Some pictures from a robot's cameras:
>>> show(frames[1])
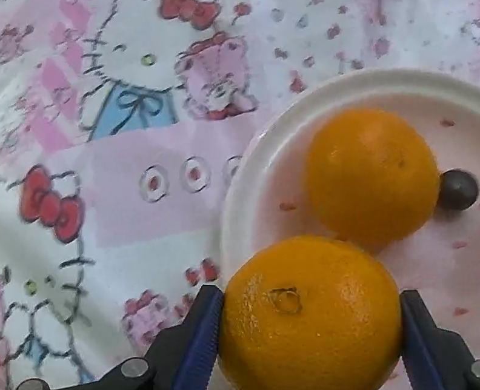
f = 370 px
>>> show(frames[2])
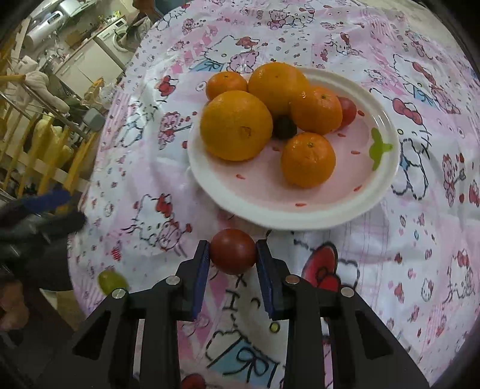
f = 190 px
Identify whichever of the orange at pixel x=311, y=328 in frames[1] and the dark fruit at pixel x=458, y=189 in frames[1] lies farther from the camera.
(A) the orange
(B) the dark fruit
B
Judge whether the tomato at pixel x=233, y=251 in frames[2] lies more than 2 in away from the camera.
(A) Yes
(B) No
A
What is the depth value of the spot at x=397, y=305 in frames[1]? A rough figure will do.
4 in.
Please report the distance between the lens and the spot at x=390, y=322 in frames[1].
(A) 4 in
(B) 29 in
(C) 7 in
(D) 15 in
A
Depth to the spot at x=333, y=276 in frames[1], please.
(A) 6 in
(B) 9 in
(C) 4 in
C
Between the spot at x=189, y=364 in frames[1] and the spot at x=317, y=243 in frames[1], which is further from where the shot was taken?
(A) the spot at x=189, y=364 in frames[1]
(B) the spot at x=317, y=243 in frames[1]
B
